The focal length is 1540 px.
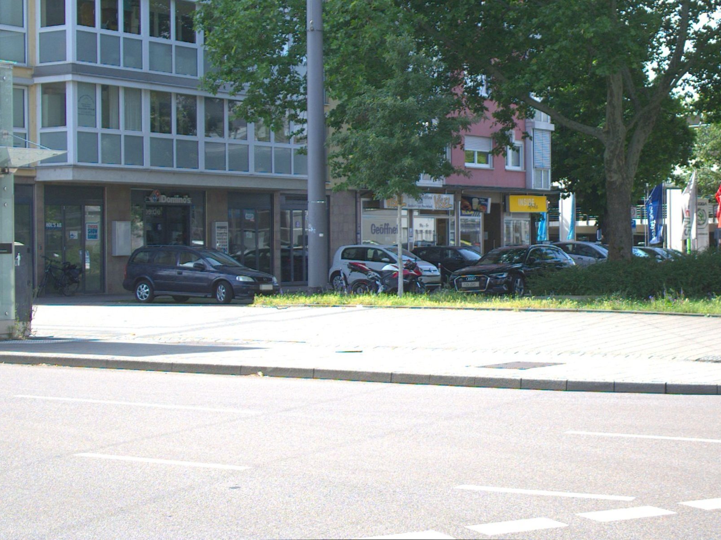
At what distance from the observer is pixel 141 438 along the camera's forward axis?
38.6ft

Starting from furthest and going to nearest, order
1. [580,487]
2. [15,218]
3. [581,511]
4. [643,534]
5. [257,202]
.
[257,202] > [15,218] > [580,487] > [581,511] > [643,534]

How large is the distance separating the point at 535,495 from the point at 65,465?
331 centimetres

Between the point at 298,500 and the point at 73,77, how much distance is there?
35039mm

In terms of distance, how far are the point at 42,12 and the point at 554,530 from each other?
3711 cm

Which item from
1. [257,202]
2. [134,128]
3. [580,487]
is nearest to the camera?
[580,487]

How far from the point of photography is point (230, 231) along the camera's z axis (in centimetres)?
4901

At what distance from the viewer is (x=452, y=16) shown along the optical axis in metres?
40.0

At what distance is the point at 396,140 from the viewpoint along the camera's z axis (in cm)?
3285

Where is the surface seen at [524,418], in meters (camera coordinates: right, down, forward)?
(1.40, 1.26, 13.15)

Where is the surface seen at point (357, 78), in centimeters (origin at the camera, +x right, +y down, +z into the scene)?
(-6, -446, 3616)

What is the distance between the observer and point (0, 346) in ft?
72.1

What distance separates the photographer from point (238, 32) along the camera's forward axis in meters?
38.2

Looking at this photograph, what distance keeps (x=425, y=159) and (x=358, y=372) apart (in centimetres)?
1533

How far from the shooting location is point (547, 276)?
40.2 metres

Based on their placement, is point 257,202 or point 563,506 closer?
point 563,506

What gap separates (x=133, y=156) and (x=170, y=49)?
3609 mm

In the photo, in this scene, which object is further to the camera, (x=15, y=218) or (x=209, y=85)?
(x=209, y=85)

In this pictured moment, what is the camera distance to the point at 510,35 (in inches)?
1750

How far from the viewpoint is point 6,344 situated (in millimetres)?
22013

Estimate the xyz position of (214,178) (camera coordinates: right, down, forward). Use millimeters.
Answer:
(-4390, -2730, 46398)

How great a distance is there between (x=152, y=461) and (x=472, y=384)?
22.3 feet

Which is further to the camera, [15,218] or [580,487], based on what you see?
[15,218]
